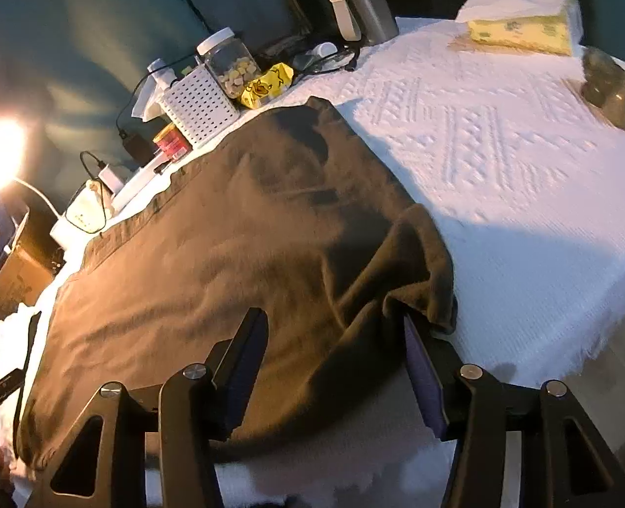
Operator: distance camera the point at (x=299, y=358)
(Unit: centimeters)
Robot: 14.0
Operator: Distance between the point at (x=164, y=210) and the tissue pack seen at (x=523, y=25) please
(Unit: centimeters)
Robot: 42.8
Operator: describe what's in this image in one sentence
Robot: Two black grippers are at the near edge of a table with a white textured cloth, where a brown piece of fabric is spread out and a perforated basket, a clear jar, cables and other small items sit along the back, with a bright lamp at the left.
Operator: Along the viewing direction, how far away is the tissue pack seen at (x=523, y=25) in centimeters?
Robot: 17.2
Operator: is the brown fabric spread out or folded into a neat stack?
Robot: spread out, a bit wrinkled
Operator: Is the point at (x=164, y=210) less than 60 centimetres from the camera? Write 1 for yes and 0 for no.
Robot: 1
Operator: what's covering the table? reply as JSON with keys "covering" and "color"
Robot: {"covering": "textured cloth", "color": "white"}
